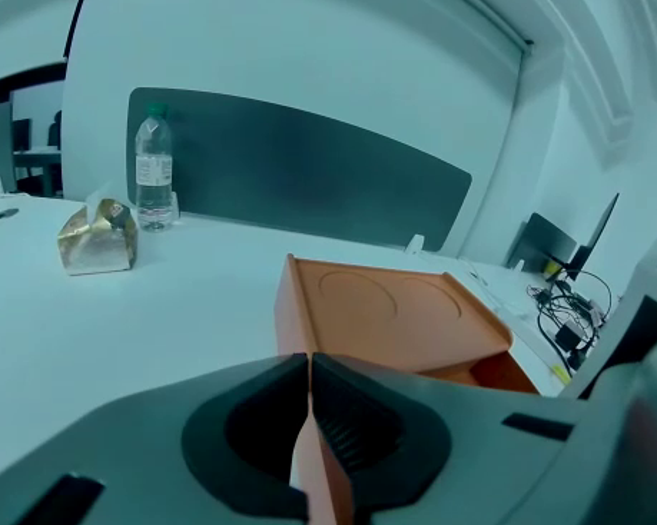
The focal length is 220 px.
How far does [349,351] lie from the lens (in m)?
0.160

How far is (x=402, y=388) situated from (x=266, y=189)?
1.420 feet

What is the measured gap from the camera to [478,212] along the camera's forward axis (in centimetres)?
92.9

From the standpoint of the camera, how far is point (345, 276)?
0.826ft

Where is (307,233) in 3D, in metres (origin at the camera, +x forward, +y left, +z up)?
(0.507, 0.050, 0.068)

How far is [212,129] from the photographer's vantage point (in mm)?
331

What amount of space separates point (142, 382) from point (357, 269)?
0.255 m

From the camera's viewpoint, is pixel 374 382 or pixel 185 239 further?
pixel 185 239

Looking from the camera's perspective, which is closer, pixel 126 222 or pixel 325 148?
pixel 126 222

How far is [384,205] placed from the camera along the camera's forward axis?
50.8 cm

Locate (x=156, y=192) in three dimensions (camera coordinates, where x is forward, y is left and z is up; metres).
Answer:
(0.300, 0.301, 0.121)

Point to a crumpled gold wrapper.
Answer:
(99,236)

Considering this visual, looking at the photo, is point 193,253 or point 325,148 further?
point 325,148

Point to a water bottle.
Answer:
(153, 170)

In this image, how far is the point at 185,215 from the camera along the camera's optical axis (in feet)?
1.346

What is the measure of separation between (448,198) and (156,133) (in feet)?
2.199

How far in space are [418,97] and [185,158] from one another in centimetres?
75.9

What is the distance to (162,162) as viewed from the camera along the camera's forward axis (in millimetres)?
283

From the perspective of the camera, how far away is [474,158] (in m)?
0.781
